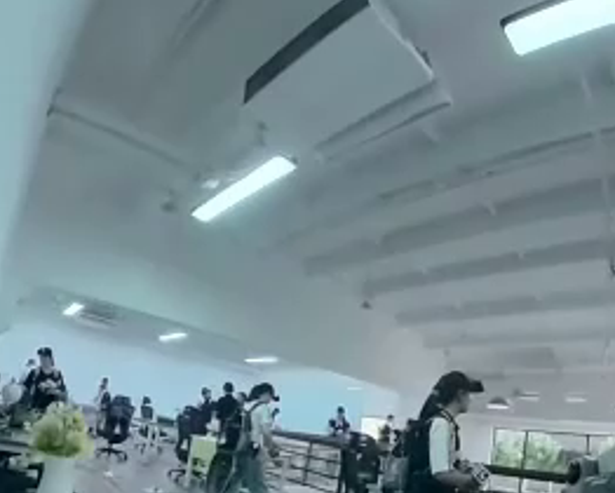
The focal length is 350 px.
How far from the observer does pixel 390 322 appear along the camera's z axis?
19.976 feet

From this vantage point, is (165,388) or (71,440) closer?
(71,440)

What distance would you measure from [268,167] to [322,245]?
233.7 centimetres

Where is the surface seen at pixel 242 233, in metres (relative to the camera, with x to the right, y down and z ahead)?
(-0.774, -0.174, 4.438)

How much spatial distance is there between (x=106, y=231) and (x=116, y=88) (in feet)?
5.43

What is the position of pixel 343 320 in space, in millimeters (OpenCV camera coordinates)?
(570, 1087, 5451)

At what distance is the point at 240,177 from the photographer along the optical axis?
8.759 feet

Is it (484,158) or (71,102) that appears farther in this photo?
(484,158)

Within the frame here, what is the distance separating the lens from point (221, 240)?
4.37 m

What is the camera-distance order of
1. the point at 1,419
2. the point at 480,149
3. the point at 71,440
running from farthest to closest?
the point at 480,149, the point at 1,419, the point at 71,440

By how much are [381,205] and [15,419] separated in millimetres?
3761

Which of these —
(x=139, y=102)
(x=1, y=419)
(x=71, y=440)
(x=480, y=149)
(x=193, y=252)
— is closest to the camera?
(x=71, y=440)

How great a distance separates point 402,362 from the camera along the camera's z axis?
6.12 meters

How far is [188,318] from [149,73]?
8.625 feet

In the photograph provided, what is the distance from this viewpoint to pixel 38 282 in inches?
109.63

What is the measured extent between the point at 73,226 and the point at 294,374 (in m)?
3.44

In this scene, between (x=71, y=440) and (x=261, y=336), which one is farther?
(x=261, y=336)

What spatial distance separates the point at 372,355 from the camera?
572.7cm

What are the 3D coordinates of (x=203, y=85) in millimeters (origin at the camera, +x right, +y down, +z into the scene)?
(-647, -1128, 2414)

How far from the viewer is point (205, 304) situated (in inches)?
160.37

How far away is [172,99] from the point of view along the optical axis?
8.126ft

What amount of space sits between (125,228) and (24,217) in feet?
3.46

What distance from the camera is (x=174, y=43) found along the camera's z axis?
206.7 centimetres
